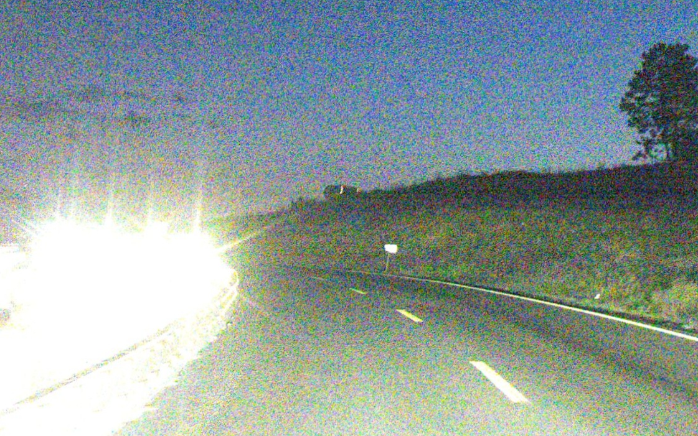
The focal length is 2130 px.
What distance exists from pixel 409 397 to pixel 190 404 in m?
2.39

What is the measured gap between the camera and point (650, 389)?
2214cm

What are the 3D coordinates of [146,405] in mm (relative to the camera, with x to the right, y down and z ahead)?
(-1636, 1498, 17215)

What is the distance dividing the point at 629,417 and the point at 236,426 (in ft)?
11.9

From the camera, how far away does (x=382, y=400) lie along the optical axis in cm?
2018

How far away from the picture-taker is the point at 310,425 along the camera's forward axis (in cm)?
1730

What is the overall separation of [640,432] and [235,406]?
13.4 ft

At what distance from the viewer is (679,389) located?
22107 mm

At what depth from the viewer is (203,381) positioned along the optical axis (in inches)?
871

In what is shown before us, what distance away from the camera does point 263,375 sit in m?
23.4

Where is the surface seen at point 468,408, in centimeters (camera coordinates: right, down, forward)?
(109, 172, 1931)

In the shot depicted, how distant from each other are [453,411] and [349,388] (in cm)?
259

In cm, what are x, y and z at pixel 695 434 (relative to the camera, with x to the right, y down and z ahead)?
(277, 172, 1700)

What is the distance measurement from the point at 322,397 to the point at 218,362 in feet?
18.0

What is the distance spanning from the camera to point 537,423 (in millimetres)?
17891

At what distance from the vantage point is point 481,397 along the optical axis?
2075cm

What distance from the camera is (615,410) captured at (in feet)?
63.6
